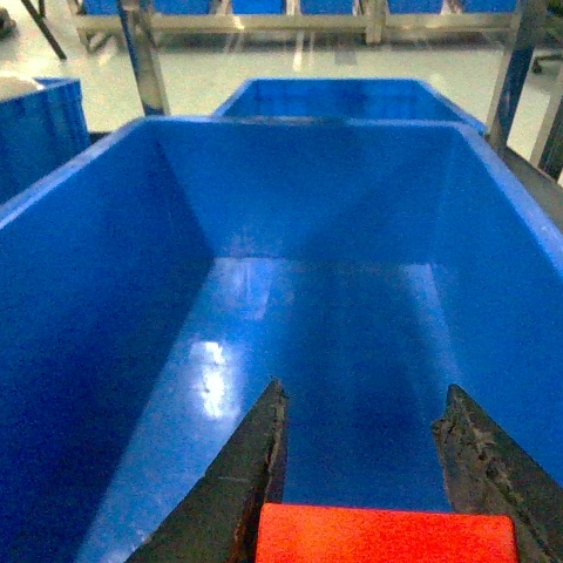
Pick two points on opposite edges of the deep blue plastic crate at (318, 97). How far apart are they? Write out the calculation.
Actual size ≈ 34.7 cm
Edge pixels: (235, 93), (456, 106)
Apparent size = sqrt((456 - 235)^2 + (106 - 93)^2) = 221 px
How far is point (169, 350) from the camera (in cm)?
44.8
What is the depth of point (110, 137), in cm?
44.3
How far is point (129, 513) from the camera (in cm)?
31.6
